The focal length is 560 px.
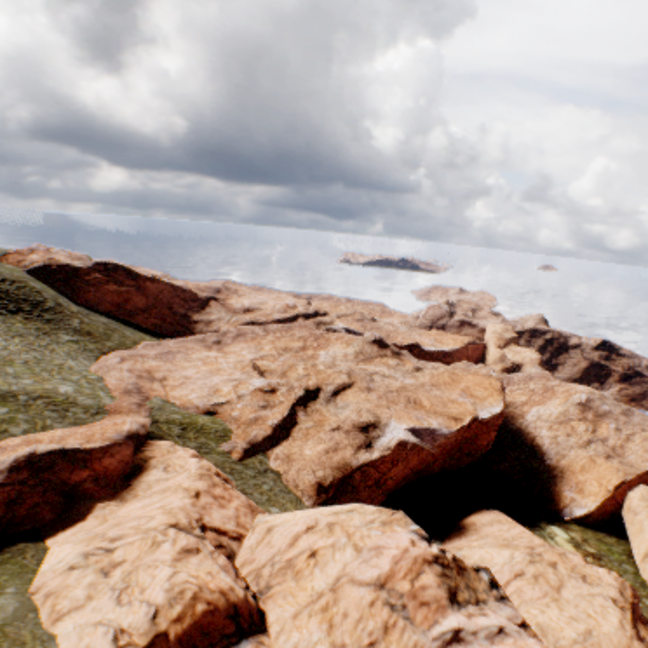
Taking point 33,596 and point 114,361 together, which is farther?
point 114,361

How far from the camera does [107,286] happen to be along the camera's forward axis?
73795 mm

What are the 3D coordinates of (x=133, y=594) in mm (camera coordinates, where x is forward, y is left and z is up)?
(20753, 7113, -10353)

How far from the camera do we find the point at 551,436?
199 ft

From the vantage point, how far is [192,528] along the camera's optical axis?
26.2m

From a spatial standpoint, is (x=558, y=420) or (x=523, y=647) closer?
(x=523, y=647)

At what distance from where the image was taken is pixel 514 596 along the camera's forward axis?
96.9ft

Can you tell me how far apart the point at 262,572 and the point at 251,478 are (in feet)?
46.1

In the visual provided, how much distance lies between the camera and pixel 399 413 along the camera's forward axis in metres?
44.8

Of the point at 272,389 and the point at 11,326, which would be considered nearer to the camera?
the point at 272,389

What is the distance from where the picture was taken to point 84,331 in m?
60.3

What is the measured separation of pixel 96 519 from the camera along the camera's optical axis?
91.9 feet

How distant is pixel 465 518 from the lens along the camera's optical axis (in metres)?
41.4

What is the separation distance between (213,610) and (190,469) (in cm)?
1337

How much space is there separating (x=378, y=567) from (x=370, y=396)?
1027 inches

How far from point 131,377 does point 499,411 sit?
1293 inches

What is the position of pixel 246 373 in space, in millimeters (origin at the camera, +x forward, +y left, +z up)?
(54879, 7155, -5282)

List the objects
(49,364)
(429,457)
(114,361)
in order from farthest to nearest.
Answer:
(114,361)
(49,364)
(429,457)

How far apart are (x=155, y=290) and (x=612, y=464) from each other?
59632mm

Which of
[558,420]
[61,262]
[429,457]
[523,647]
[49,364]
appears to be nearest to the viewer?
[523,647]

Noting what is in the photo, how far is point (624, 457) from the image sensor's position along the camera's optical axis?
5485cm

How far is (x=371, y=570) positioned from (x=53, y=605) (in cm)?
1250

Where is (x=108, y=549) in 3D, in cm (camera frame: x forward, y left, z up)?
(2403, 911, -987)
